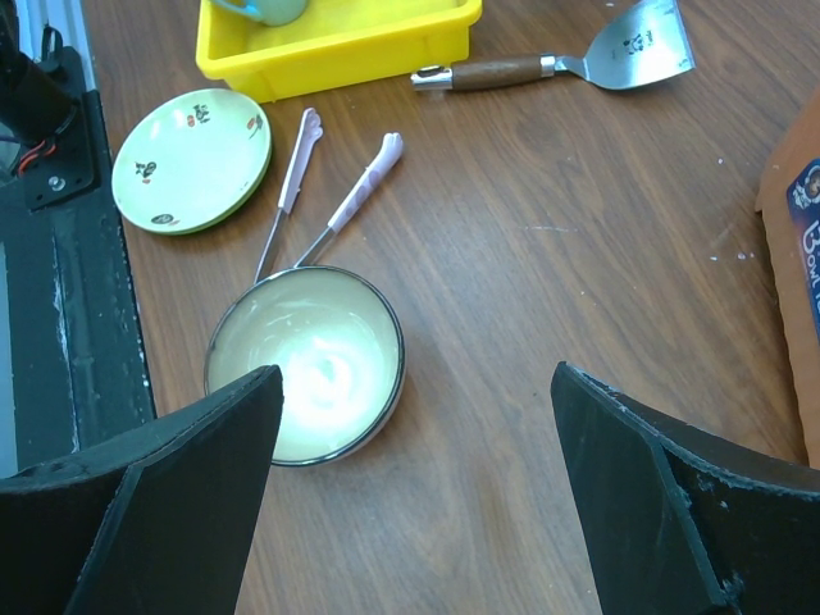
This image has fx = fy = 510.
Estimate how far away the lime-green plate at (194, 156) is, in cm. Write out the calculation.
Actual size ≈ 15.2 cm
Opposite edges: (119, 211), (264, 114)
Size in pixels = √((264 − 119)² + (211 − 114)²) = 174 px
Distance = focal length × actual size ÷ size in pixels = 510 × 15.2 ÷ 174 = 44.6 cm
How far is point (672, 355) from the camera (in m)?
0.346
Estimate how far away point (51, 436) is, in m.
0.389
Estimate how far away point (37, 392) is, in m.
0.404
